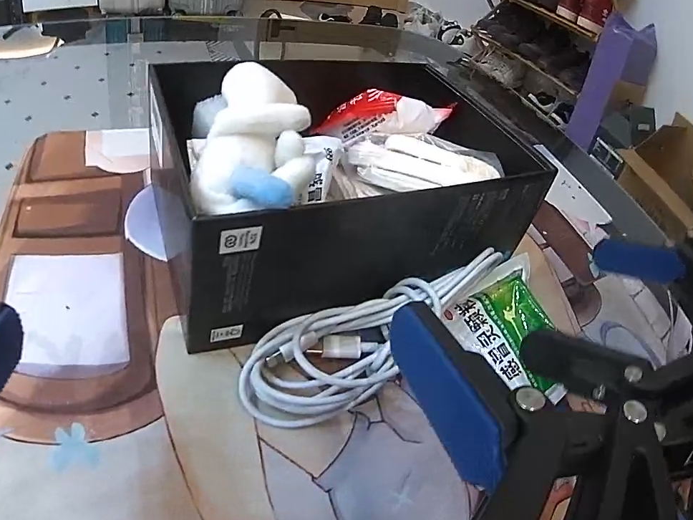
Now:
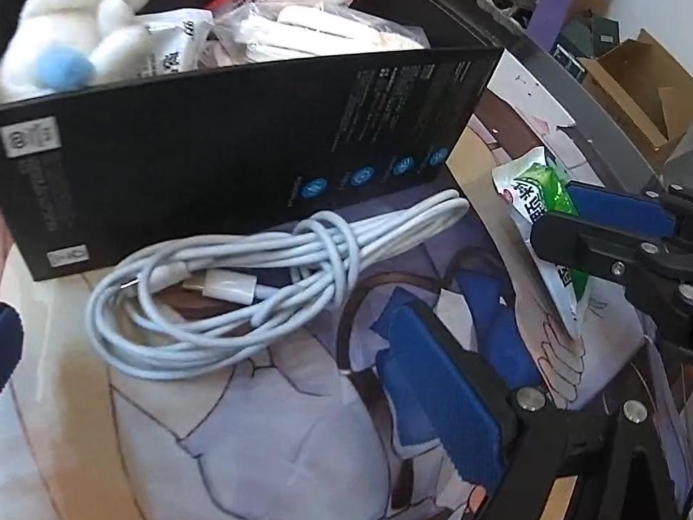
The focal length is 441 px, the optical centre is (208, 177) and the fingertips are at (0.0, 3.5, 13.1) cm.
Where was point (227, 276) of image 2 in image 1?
[337, 339]
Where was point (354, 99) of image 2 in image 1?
[453, 218]
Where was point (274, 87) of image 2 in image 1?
[402, 209]
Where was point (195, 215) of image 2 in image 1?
[328, 300]
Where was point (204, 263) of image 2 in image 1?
[327, 330]
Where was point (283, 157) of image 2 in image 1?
[398, 260]
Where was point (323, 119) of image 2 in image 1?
[429, 232]
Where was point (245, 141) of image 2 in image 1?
[378, 248]
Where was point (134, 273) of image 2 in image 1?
[286, 342]
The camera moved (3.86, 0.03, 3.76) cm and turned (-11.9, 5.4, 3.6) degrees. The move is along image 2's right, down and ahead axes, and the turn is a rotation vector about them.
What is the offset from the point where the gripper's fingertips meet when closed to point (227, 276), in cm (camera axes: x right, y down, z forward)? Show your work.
Match in image 1: (337, 339)
Lens distortion: too large to triangulate
Depth by eye ≈ 13.7 cm
Right of the camera = (x - centre x) × depth / focal length = (227 - 208) × 13.7 / 441 = 0.6 cm
Down from the camera = (y - centre y) × depth / focal length = (276 - 177) × 13.7 / 441 = 3.1 cm
Offset = (right, down, depth) - fingertips = (0.6, 3.1, 13.7) - (0.0, 3.5, 13.1) = (0.6, -0.4, 0.6) cm
Would the fingertips close on that exact spot? maybe
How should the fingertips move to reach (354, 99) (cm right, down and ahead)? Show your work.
Match in image 1: (453, 218)
Lens distortion: too large to triangulate
Depth by eye ≈ 12.5 cm
Right of the camera ≈ 4.4 cm
Down from the camera ≈ -2.3 cm
Offset = (right, down, depth) - fingertips = (4.4, -2.3, 12.5) - (0.0, 3.5, 13.1) = (4.4, -5.8, -0.6) cm
Would the fingertips close on that exact spot? no
